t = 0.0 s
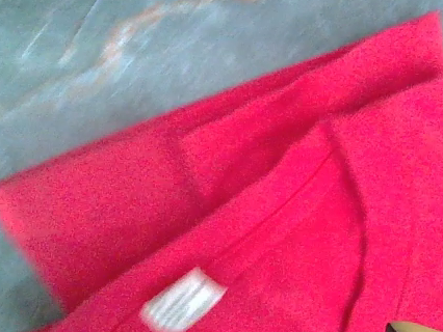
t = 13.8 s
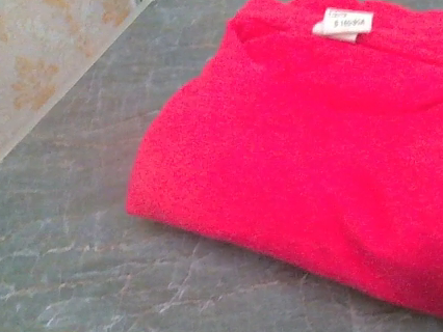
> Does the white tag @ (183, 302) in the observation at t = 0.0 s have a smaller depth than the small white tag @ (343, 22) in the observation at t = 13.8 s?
Yes
